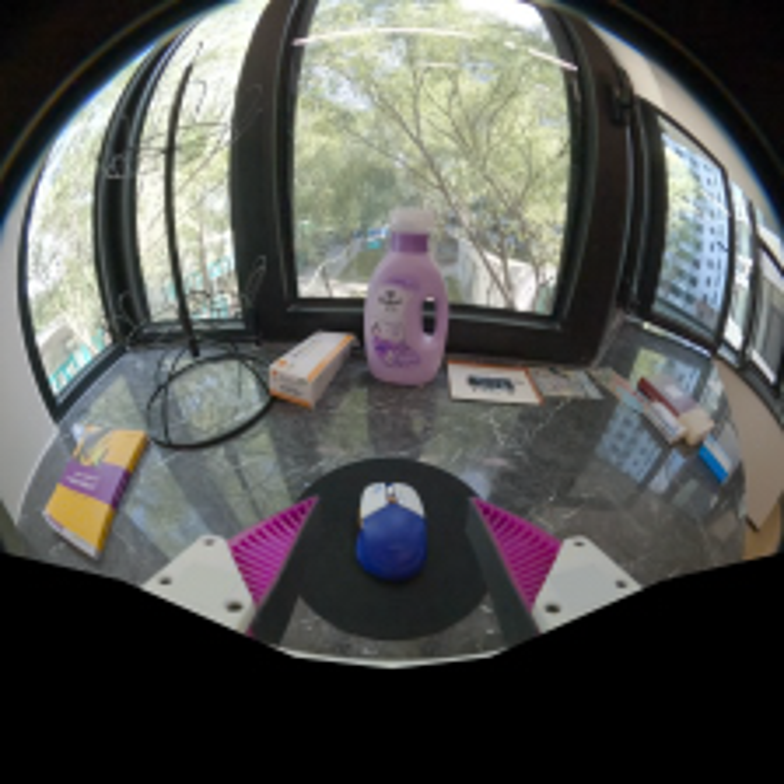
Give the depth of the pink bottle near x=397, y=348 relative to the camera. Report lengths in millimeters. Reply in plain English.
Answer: The range from the camera to the pink bottle near x=397, y=348 is 466 mm.
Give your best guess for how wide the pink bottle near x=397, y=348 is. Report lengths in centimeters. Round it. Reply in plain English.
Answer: The pink bottle near x=397, y=348 is roughly 11 cm across.
